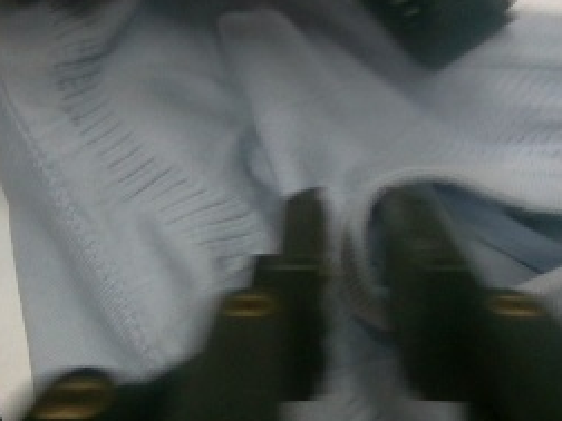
Please tell me the depth of the garment seen at x=168, y=139 as seen from the camera. Answer in cm.
about 14.8 centimetres
Report the depth value at the spot at pixel x=152, y=70. Answer in cm.
about 16.4 centimetres
I'd like to know the distance between the garment seen at x=168, y=139 and the spot at pixel x=420, y=134. Answer in cm.
about 7.4 centimetres
Depth estimate for the spot at pixel x=146, y=266, please. Answer in cm.
about 12.5 centimetres
Report the depth value at the spot at pixel x=420, y=134. Answer in cm.
about 13.0 centimetres
please estimate depth for the spot at pixel x=364, y=188
Answer in cm.
about 11.6 centimetres
